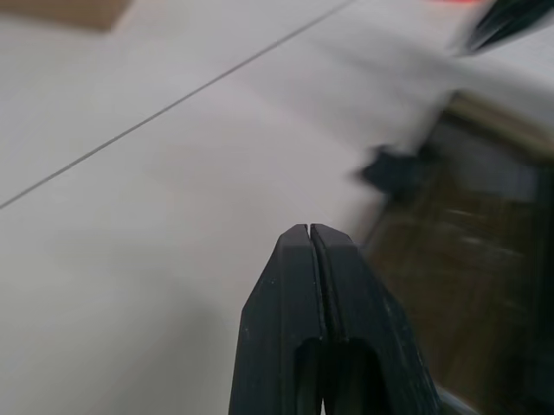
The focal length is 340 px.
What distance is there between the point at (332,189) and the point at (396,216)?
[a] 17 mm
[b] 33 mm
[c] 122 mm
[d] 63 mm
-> b
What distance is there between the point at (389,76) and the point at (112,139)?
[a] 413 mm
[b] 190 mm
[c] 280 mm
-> b
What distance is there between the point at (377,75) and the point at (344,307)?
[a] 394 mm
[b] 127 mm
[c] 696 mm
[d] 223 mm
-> d
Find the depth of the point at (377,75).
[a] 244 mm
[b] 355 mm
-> a
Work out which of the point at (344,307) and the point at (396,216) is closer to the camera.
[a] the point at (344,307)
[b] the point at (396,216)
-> a
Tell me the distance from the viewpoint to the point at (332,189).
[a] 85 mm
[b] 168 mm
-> b
